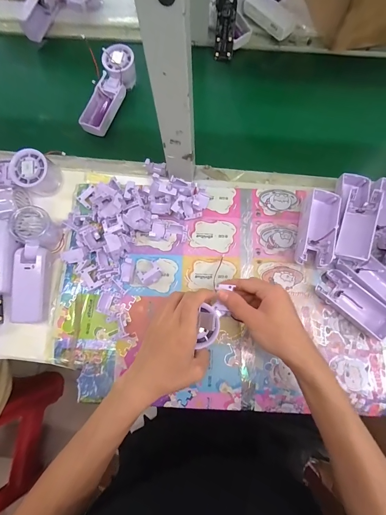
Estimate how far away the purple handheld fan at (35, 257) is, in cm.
39.5
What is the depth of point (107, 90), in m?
0.474
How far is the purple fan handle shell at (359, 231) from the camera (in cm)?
40.0
